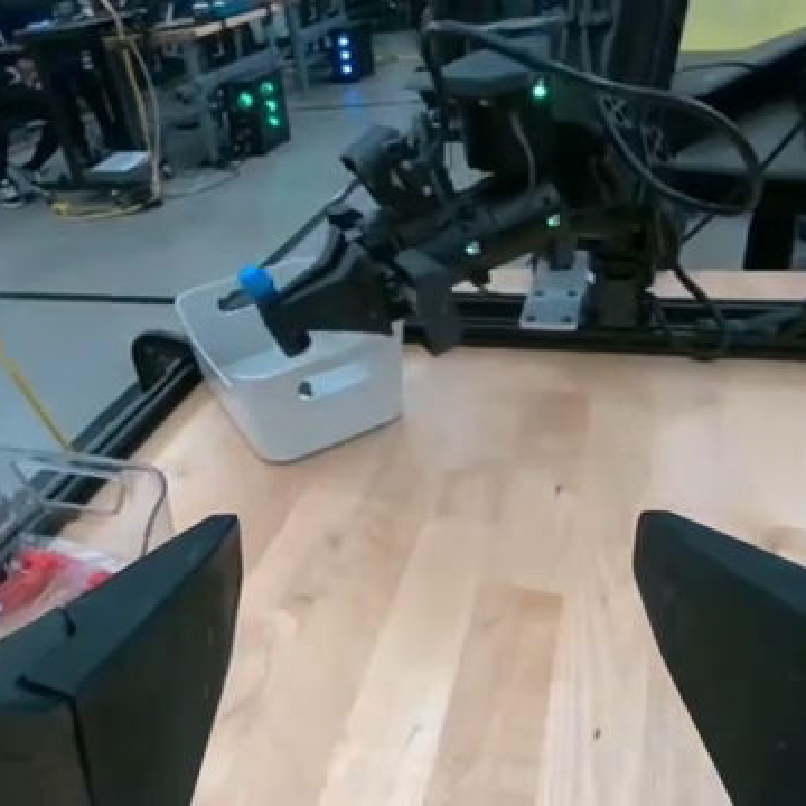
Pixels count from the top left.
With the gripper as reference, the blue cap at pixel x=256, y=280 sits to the left.
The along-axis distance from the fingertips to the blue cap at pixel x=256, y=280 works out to 36.8 cm.
